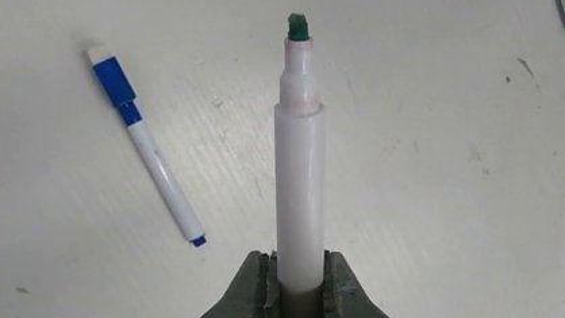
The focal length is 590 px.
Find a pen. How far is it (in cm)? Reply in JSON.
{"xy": [110, 73], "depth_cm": 28.4}
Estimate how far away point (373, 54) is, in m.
0.34
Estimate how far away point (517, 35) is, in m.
0.37
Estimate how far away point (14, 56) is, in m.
0.28
